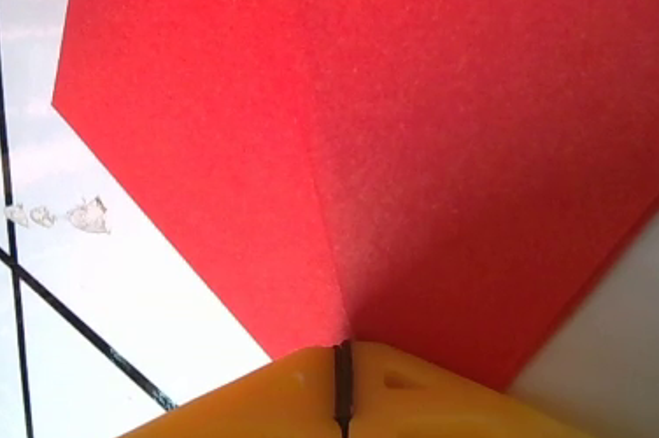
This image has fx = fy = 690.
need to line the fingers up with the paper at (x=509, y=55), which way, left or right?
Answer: right
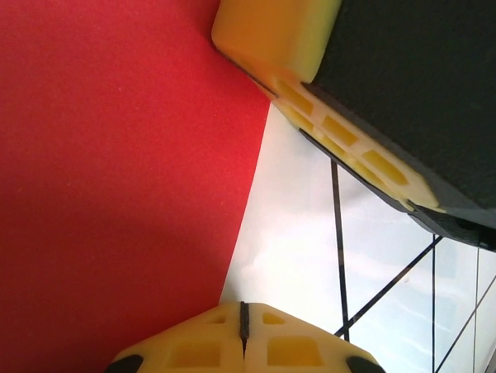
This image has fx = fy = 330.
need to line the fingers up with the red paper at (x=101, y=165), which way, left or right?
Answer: left
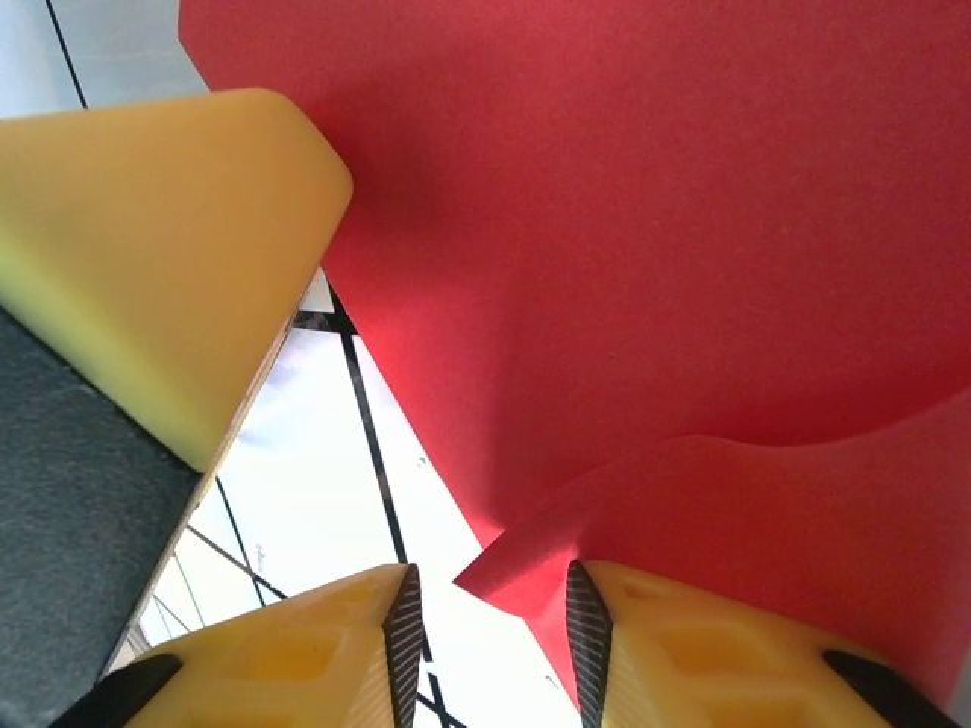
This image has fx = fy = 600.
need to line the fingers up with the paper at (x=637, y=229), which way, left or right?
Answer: right
